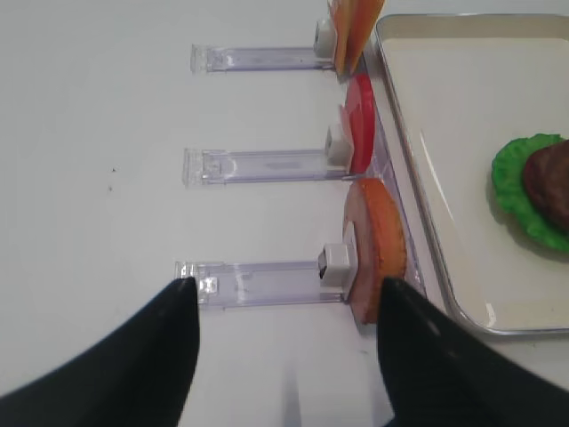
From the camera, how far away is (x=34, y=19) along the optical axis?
0.51m

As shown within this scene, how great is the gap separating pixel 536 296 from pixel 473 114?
190mm

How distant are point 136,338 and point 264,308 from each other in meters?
0.24

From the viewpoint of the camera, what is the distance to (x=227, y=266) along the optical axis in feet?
1.11

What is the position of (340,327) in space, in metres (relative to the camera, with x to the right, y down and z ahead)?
(0.039, 0.096, 0.315)

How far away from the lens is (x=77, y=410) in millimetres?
61

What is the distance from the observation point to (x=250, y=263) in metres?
0.34

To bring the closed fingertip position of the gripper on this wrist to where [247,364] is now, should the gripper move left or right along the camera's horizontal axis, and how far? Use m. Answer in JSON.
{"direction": "left", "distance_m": 0.027}

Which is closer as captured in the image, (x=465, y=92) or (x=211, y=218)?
(x=211, y=218)

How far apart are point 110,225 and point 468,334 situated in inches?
12.64

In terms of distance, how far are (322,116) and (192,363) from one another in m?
0.35

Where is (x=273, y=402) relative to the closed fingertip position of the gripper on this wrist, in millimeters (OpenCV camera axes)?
(-9, 108, 165)

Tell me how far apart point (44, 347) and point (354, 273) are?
0.713ft

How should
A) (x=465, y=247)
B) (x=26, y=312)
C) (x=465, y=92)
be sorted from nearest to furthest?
(x=26, y=312) → (x=465, y=247) → (x=465, y=92)

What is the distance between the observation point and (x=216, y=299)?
323 millimetres

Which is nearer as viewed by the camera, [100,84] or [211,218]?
[211,218]

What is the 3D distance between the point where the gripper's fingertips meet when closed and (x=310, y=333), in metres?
0.20

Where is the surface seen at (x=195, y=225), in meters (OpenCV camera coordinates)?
(-0.074, 0.026, 0.358)

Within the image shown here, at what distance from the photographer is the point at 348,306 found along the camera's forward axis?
12.73 inches

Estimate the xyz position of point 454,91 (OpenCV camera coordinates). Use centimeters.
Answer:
(17.7, -10.7, 45.9)

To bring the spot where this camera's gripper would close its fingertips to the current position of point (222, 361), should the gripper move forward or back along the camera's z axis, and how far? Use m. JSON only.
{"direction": "forward", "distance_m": 0.178}

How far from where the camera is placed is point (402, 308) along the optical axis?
9.8 centimetres

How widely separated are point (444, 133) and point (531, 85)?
0.12m

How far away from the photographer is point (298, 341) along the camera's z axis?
309 millimetres

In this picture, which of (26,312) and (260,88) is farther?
(260,88)

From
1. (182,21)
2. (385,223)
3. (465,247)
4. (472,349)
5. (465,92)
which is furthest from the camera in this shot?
(182,21)

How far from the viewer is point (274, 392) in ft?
0.95
